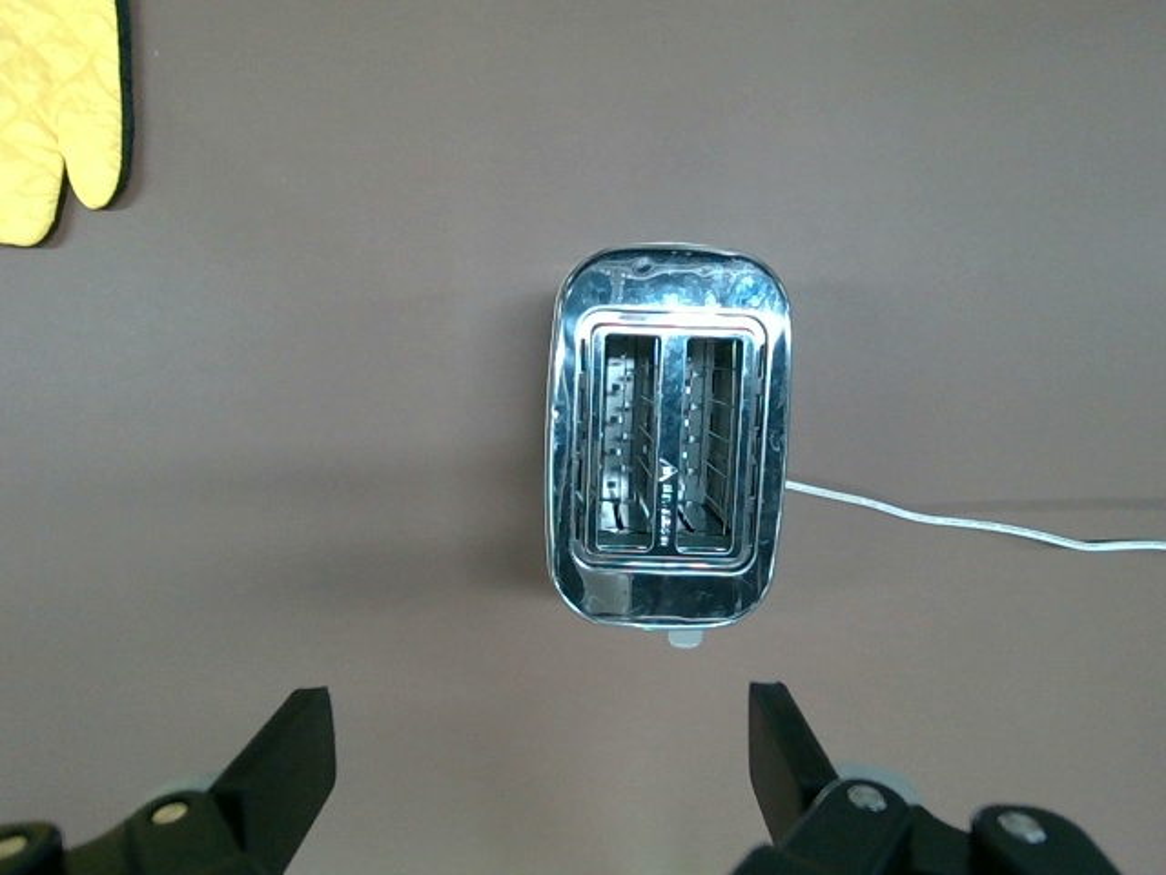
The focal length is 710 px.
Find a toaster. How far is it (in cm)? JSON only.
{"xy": [673, 458], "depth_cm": 45.6}
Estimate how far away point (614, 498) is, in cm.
54.3
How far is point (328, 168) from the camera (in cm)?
60.3
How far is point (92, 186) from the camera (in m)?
0.585
